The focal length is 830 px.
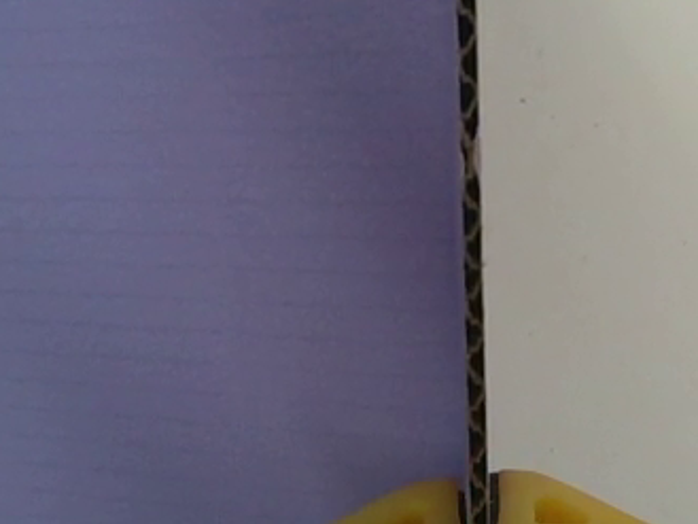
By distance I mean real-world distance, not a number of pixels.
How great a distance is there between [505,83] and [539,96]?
13 mm

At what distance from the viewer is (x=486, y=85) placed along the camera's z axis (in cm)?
24.7

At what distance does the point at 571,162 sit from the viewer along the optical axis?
9.97 inches

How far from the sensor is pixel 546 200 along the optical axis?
0.247 metres

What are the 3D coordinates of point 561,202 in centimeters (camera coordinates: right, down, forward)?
(6.5, -1.8, 24.9)

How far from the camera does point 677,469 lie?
0.801 ft

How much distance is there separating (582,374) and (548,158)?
0.067m

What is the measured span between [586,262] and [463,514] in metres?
0.178

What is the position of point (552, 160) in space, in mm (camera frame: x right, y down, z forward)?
(63, -32, 251)

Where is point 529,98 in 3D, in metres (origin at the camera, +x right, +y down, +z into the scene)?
(0.056, -0.051, 0.252)

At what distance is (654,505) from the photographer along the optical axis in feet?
0.785

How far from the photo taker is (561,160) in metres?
0.252

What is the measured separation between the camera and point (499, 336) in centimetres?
23.2

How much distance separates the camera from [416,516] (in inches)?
3.29

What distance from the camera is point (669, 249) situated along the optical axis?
261 millimetres

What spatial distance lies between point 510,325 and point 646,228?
0.063 metres
